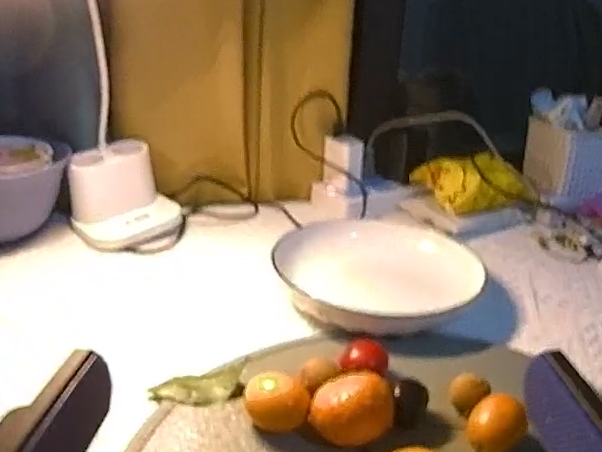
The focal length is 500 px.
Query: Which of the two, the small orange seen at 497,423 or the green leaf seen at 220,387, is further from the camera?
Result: green leaf
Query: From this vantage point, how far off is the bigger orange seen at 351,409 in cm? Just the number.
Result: 23.0
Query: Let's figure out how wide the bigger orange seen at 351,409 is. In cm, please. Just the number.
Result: 4.2
